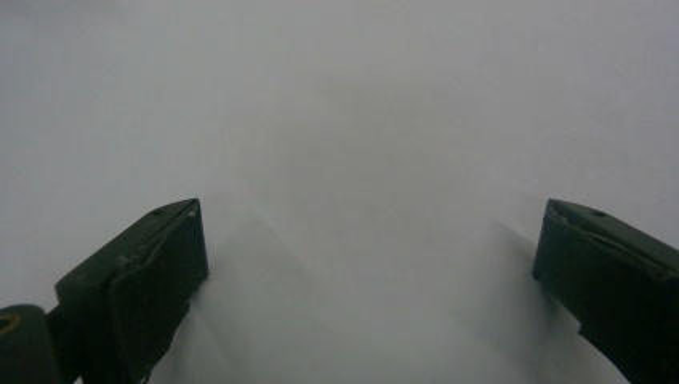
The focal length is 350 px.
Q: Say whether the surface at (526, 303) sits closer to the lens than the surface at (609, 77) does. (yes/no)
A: Yes.
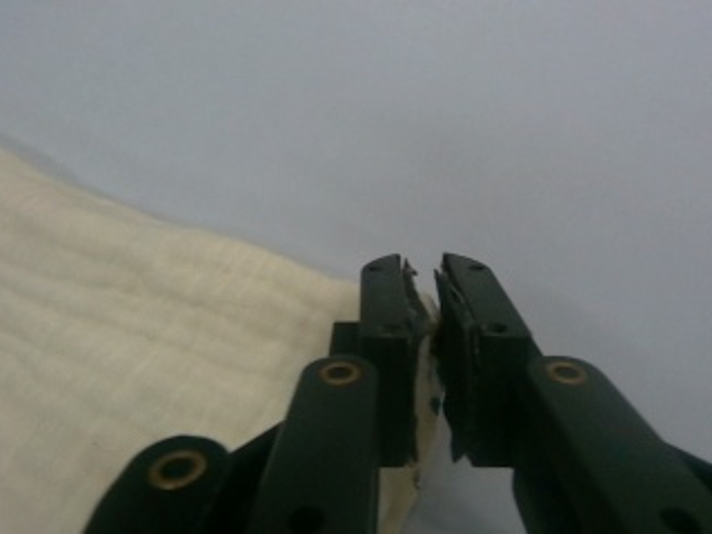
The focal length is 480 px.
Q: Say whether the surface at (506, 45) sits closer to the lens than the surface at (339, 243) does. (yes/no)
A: No.
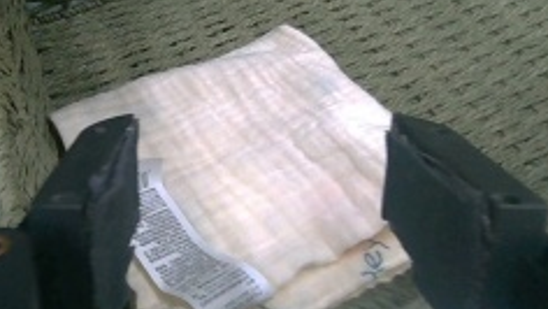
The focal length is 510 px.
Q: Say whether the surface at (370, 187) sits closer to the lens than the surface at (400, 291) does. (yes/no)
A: No.
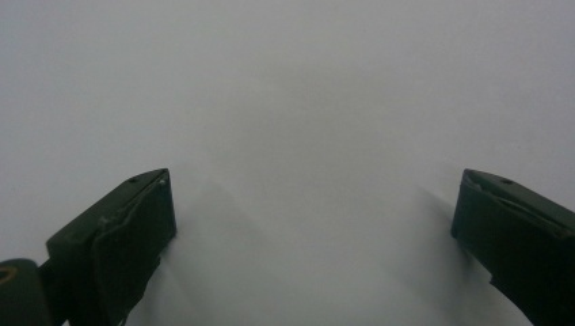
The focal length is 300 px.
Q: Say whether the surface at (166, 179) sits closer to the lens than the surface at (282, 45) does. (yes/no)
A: Yes.
